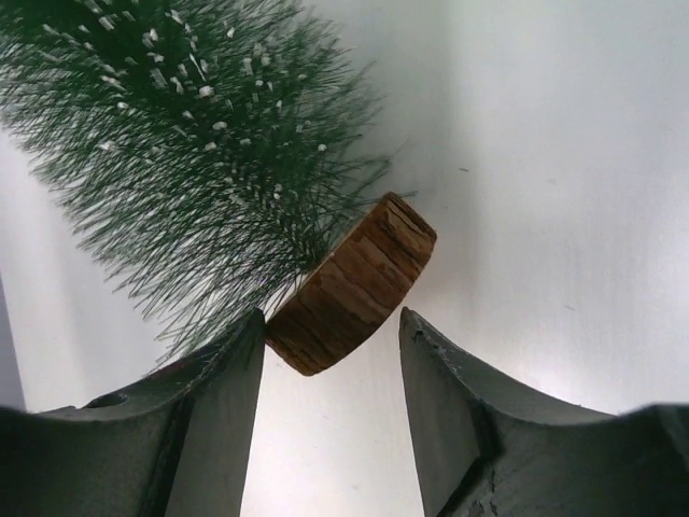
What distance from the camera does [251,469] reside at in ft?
0.890

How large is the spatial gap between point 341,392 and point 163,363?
0.481 feet

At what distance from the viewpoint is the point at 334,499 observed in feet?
0.794

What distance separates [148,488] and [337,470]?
19.8 cm

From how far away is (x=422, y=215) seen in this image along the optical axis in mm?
194

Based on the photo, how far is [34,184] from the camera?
0.351 m

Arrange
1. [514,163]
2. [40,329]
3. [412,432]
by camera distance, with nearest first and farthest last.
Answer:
[412,432] < [514,163] < [40,329]

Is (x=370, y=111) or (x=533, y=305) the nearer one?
(x=533, y=305)

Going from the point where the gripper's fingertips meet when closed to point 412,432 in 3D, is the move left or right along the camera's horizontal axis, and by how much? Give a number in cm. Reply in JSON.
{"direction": "right", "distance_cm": 2.4}

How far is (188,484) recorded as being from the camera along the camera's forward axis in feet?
0.241

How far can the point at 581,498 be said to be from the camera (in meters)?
0.046

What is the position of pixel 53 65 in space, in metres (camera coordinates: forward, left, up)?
(0.167, 0.117, 0.079)

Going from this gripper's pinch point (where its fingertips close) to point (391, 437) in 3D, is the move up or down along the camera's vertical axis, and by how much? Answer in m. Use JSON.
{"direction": "down", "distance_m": 0.071}

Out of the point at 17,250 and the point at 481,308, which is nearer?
the point at 481,308

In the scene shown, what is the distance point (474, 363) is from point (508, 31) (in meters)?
0.140

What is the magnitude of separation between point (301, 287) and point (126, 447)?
0.093 m

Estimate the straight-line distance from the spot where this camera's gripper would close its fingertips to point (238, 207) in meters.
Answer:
0.073

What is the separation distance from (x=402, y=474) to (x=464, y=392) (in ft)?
0.535

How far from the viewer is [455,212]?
0.614 ft

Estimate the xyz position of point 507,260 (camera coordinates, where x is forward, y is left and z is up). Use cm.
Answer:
(17.9, -6.9, 0.1)

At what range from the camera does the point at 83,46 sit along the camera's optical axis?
163mm

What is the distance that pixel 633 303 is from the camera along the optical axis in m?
0.159

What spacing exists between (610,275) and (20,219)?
1.458ft

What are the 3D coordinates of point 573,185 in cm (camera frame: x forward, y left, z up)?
(16.4, -8.9, 3.0)

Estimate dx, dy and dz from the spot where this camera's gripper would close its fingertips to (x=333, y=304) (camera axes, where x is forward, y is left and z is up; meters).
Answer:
(-0.007, 0.000, 0.006)

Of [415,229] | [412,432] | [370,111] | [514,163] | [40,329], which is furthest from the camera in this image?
[40,329]
